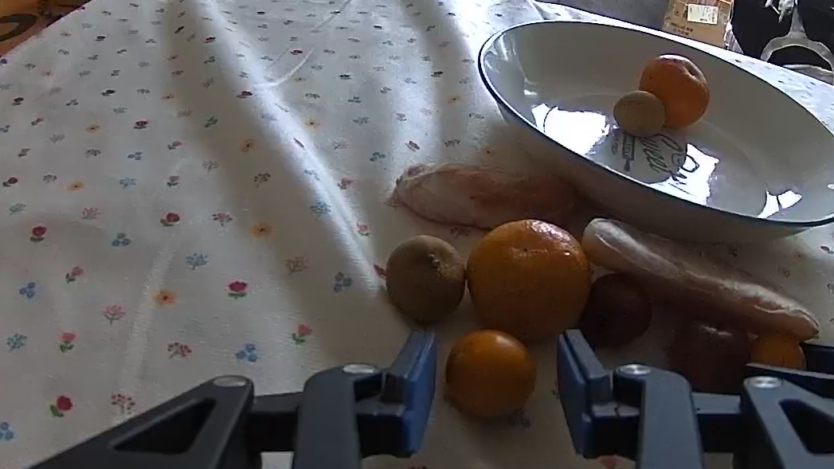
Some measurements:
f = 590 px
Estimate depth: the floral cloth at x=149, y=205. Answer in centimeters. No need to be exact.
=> About 20cm.
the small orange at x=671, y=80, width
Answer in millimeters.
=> Best guess: 43mm.
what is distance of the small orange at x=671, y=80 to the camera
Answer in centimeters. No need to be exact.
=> I'd say 32cm.
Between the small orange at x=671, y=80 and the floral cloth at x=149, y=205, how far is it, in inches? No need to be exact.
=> Around 11in.
